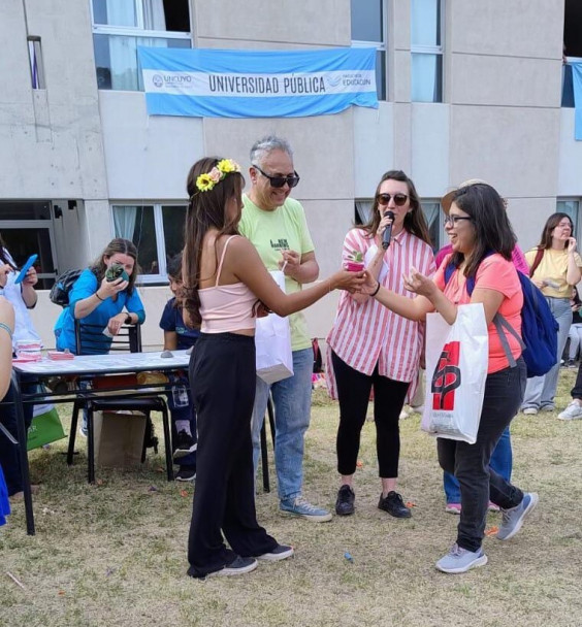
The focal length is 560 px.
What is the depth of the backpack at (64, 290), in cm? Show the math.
Opposite edges: (78, 269), (62, 308)
True span: about 33.5 cm
Span in the image = sqrt((78 - 62)^2 + (308 - 269)^2) = 42 px
Distance from the camera = focal length * true span / span in the image = 560 * 33.5 / 42 = 446.7 cm
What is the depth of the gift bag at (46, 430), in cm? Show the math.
Opposite edges: (42, 405), (42, 447)
True span: about 32.2 cm
Span in the image = 447 - 405 = 42 px
Distance from the camera = focal length * true span / span in the image = 560 * 32.2 / 42 = 429.3 cm
